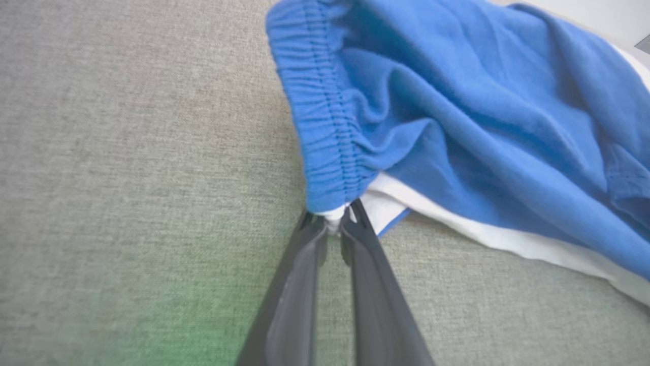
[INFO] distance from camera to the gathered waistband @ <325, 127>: 8.2 cm
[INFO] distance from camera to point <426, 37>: 8.8 cm
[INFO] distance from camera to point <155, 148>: 9.9 cm
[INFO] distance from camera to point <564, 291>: 11.5 cm
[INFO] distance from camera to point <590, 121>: 13.2 cm
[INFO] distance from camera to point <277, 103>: 11.9 cm
